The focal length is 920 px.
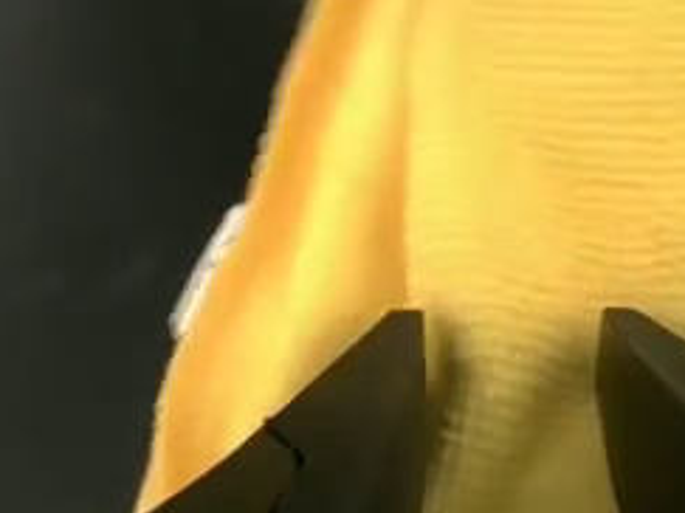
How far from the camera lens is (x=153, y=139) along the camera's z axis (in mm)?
162

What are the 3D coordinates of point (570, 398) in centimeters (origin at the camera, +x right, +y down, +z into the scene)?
(2.6, 1.6, 10.4)

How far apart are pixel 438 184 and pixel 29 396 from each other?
7.8cm

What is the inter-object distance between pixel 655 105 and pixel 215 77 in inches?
3.21

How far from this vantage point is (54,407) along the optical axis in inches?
5.87

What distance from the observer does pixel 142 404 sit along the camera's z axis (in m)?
0.144

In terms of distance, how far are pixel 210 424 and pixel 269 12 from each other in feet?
0.261

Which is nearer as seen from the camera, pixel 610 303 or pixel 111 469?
pixel 610 303

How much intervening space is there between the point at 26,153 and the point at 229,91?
0.039 meters

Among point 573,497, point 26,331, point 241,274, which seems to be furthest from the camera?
point 26,331

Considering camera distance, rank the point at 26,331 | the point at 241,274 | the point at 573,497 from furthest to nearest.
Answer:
the point at 26,331, the point at 241,274, the point at 573,497

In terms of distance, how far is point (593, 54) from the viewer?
116 millimetres

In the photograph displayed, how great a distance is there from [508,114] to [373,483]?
0.204 feet

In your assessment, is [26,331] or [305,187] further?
[26,331]

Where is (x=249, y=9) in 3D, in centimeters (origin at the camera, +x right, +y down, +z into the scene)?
(-1.7, -4.5, 16.7)

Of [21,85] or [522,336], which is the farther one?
[21,85]

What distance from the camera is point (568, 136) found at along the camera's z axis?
113 mm

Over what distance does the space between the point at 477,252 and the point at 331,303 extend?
0.067 feet

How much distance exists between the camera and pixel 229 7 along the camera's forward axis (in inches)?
6.62

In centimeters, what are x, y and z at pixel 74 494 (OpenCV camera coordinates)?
(-3.9, 3.5, 14.2)

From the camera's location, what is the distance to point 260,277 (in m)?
0.124

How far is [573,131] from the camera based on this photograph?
4.46 inches

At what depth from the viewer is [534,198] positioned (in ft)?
0.364
